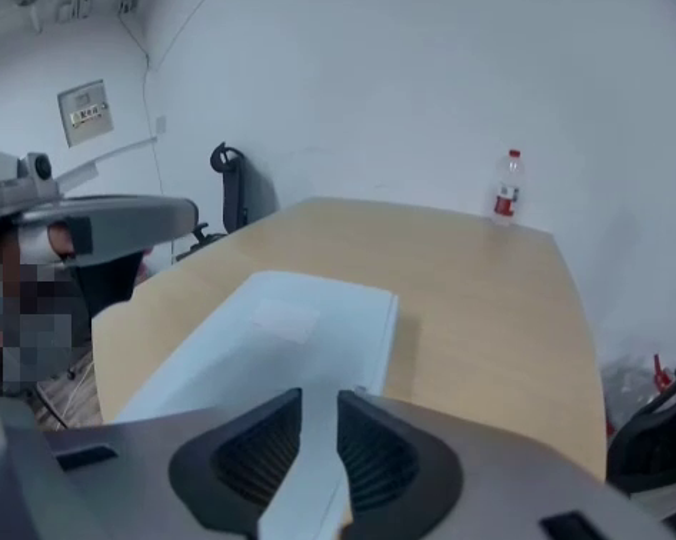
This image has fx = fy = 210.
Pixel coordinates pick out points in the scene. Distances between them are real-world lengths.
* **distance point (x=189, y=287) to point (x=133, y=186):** 226.5 centimeters
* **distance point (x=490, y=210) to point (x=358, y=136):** 55.5 centimeters
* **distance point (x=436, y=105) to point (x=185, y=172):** 203.6 centimeters
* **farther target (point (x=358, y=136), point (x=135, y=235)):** point (x=358, y=136)
